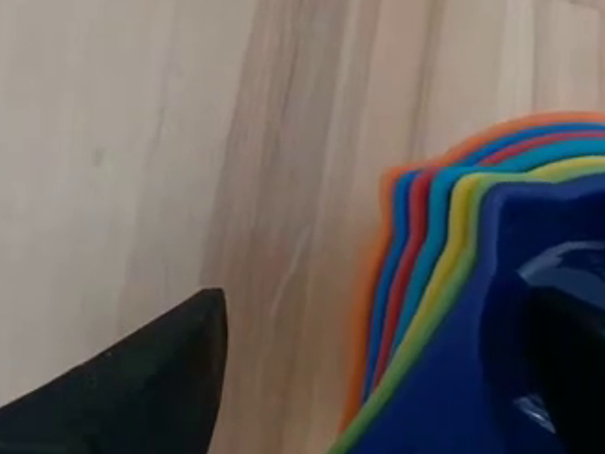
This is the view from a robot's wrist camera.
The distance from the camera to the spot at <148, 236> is 5.9 in.
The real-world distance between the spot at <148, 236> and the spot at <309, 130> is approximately 1.9 in.
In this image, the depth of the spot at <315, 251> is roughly 6.0 in.
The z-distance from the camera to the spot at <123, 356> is 3.0 in.
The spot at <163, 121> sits 6.0 in from the camera.
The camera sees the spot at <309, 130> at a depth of 6.1 in.
